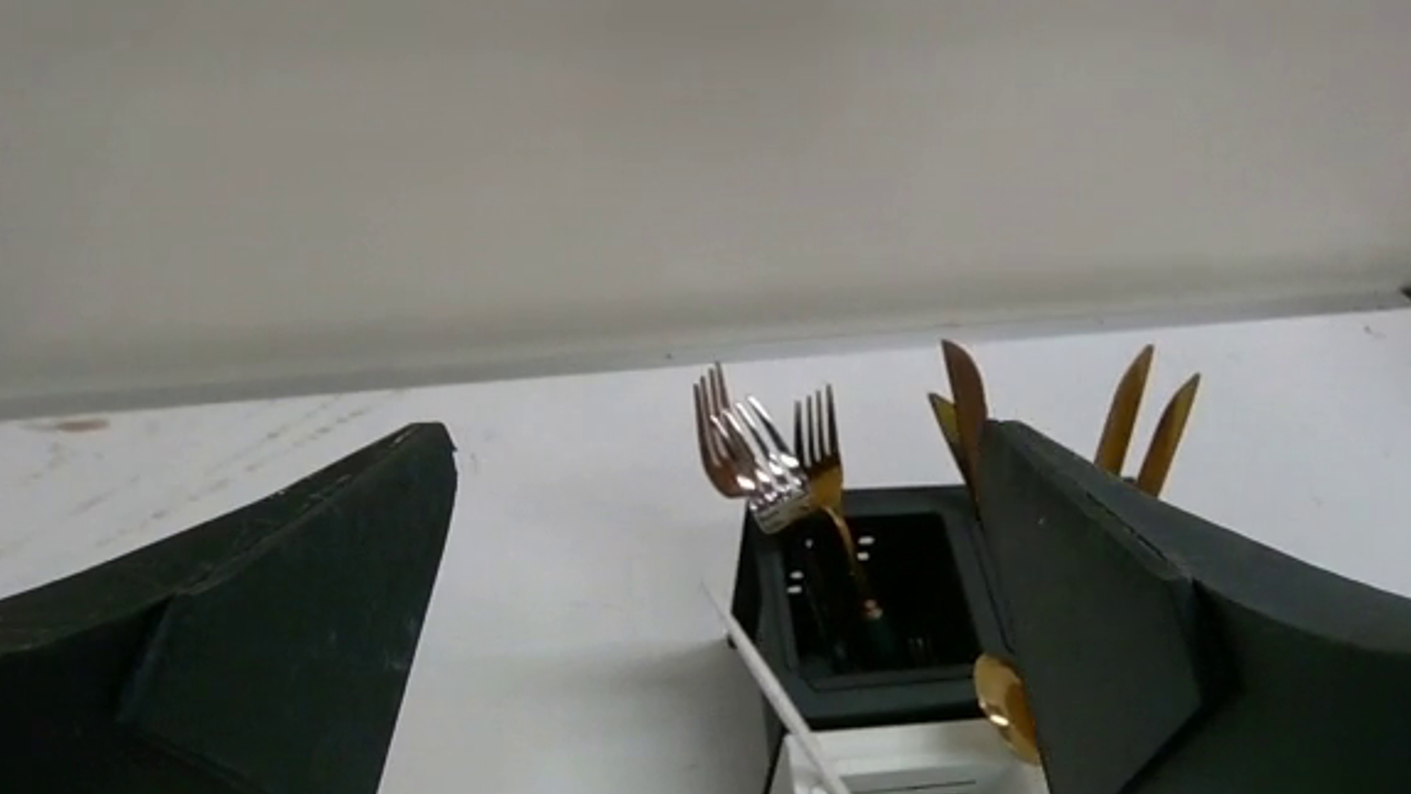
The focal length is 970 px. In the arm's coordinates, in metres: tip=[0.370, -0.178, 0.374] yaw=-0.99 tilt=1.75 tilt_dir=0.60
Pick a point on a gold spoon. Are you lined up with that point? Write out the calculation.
Gold spoon: at (999, 691)
Going straight down, the gripper lands: below the picture
Offset right in the picture ≈ 0.114 m
Offset up in the picture ≈ 0.072 m
Picture right, in the arm's axes = (cos(yaw), sin(yaw)) = (cos(-0.99), sin(-0.99)) = (0.549, -0.836)
Picture up, in the arm's axes = (-sin(yaw), cos(yaw)) = (0.836, 0.549)
Move = offset right × picture right + offset up × picture up = 0.114 × (0.549, -0.836) + 0.072 × (0.836, 0.549) = (0.123, -0.056) m
Target = tip + move = (0.370, -0.178) + (0.123, -0.056) = (0.493, -0.234) m
Length of the move = √(0.123² + (-0.056)²) = 0.135 m
Lined up (within 0.02 m)? 0.135 ≥ 0.02, so no
